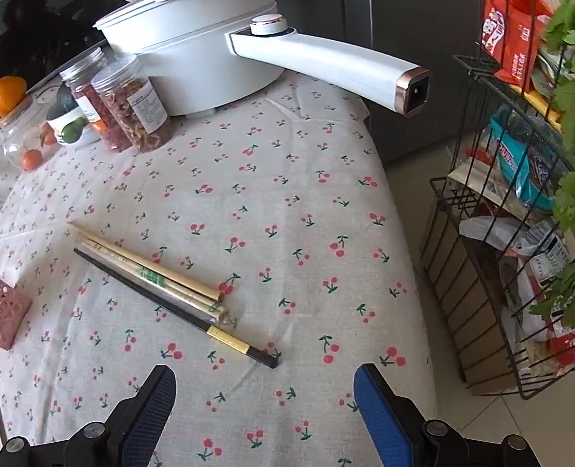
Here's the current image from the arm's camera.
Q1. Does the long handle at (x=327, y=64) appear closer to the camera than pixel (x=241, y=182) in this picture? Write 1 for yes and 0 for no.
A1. 1

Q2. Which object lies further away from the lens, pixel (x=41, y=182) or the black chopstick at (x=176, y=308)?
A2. Pixel (x=41, y=182).

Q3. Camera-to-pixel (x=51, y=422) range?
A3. 6.2 inches.

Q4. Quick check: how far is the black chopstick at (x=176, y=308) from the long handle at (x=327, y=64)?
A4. 8.8 inches.

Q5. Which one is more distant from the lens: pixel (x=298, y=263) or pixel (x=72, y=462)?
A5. Pixel (x=298, y=263).

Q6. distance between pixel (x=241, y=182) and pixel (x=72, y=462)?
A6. 10.0 inches.

